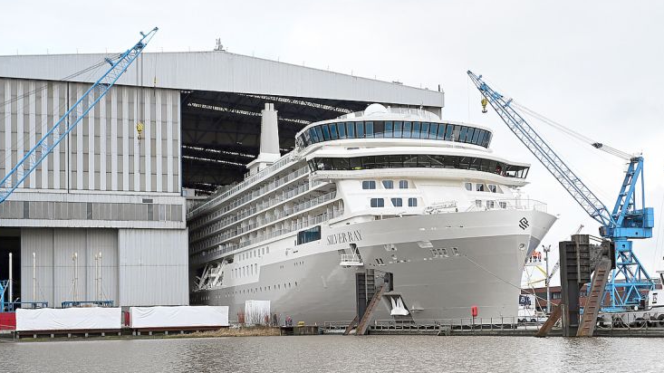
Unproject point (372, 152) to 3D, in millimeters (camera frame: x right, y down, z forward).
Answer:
(2400, -1994, 52081)

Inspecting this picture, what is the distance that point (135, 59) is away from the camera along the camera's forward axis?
7452 cm

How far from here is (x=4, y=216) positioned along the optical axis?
71.6m

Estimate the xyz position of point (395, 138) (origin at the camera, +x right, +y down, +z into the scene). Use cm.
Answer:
(399, -299, 5574)

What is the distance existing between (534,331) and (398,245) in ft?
32.1

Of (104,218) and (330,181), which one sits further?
(104,218)

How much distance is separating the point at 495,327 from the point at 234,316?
2995 cm

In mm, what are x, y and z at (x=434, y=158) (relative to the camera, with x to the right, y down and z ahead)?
(6147, -1658, 53071)

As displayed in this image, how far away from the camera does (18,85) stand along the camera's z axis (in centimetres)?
7339

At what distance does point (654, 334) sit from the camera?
120ft

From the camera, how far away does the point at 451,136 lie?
56845 millimetres

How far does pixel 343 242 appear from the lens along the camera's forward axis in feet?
167

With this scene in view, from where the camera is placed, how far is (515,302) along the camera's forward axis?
151 ft

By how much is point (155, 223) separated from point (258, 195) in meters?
12.1

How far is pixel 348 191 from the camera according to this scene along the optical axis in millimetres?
52132

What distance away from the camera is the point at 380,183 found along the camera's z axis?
52330 millimetres

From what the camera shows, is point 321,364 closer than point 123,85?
Yes

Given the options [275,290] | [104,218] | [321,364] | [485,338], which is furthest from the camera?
[104,218]

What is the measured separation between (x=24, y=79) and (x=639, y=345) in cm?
5732

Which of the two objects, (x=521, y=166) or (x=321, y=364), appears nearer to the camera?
(x=321, y=364)

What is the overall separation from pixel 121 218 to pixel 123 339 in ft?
66.5

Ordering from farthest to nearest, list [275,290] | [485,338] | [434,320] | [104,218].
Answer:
[104,218], [275,290], [434,320], [485,338]

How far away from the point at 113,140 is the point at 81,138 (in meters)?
2.55
